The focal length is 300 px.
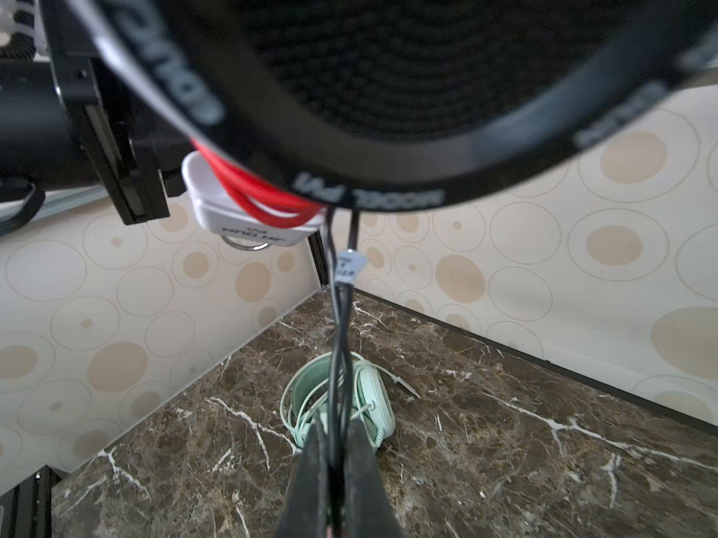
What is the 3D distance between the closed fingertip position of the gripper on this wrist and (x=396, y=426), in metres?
0.45

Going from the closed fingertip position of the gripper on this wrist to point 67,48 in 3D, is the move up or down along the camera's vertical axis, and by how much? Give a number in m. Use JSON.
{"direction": "up", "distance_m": 0.135}

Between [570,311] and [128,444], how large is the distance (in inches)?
32.60

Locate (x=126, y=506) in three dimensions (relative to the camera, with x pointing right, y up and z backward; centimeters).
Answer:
(-37.2, -35.6, -46.1)

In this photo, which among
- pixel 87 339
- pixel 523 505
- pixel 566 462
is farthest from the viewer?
pixel 87 339

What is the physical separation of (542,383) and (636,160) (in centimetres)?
32.7

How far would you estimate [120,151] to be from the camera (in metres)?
0.14

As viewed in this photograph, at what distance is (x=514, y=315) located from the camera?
0.59 meters

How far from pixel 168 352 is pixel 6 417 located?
263 mm

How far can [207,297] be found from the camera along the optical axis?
0.71m

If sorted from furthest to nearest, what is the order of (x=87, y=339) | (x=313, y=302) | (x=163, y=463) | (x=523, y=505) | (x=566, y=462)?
(x=313, y=302), (x=87, y=339), (x=163, y=463), (x=566, y=462), (x=523, y=505)

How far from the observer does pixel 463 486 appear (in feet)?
1.36

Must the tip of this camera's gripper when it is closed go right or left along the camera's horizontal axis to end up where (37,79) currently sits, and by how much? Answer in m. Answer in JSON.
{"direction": "left", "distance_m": 0.140}

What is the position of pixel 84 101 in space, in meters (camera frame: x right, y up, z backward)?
(-0.111, 0.064, -0.113)

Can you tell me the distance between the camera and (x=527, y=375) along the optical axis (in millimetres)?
537

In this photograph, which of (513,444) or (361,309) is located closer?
(513,444)

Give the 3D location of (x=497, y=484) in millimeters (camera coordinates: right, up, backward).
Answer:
(178, -263, -411)

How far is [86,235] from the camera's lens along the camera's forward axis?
0.52m

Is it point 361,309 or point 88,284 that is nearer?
point 88,284

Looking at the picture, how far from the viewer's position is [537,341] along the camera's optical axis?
580mm

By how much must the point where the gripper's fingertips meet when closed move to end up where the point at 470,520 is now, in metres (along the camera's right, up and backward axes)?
(0.143, -0.239, -0.289)

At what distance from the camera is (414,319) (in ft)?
2.31

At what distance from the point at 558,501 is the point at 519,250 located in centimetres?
32.7

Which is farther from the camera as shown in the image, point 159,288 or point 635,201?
point 159,288

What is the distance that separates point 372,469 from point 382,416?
394mm

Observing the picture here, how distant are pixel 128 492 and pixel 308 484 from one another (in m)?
0.63

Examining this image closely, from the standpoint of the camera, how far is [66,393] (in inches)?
21.59
